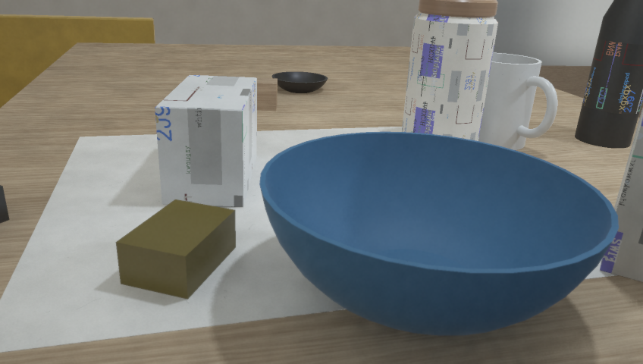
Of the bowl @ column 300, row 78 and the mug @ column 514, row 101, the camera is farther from the bowl.
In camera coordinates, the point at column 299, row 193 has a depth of 34 cm.
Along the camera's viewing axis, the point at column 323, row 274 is 24 cm out.
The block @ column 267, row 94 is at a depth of 67 cm.
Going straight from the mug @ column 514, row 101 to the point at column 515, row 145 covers 5 cm.
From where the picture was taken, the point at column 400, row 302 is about 22 cm away.
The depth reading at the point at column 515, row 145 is 57 cm.
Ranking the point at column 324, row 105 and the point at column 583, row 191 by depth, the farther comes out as the point at column 324, row 105.
